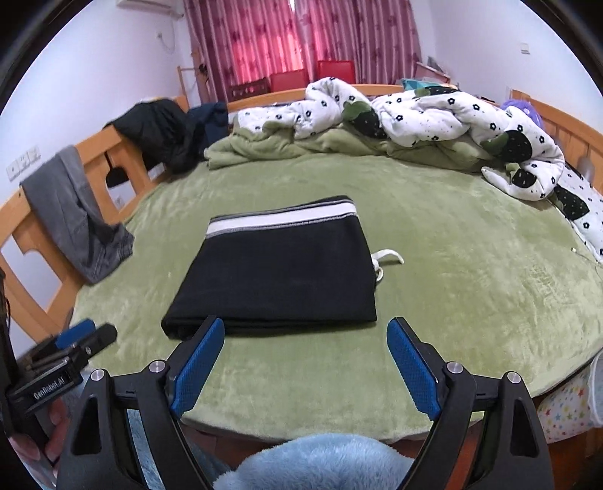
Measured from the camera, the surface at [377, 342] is 29 cm away.
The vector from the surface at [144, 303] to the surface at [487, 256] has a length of 71 cm.
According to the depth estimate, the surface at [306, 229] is 42 cm from the camera.
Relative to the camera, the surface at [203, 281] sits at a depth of 37 cm.
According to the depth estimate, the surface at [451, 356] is 25 cm from the camera.
